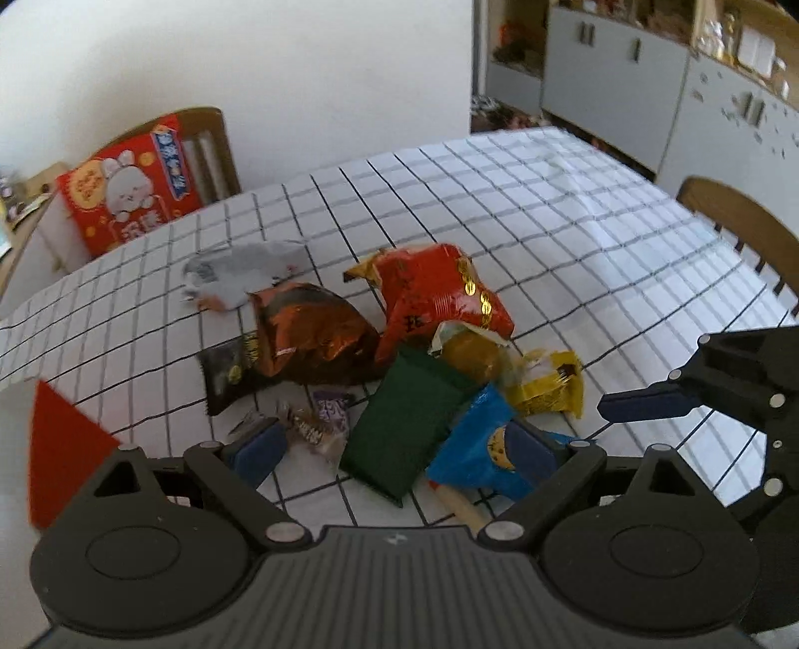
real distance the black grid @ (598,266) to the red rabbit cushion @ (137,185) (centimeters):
96.0
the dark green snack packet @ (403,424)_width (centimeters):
4.9
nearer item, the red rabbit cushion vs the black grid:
black grid
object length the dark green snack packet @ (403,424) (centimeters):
8.6
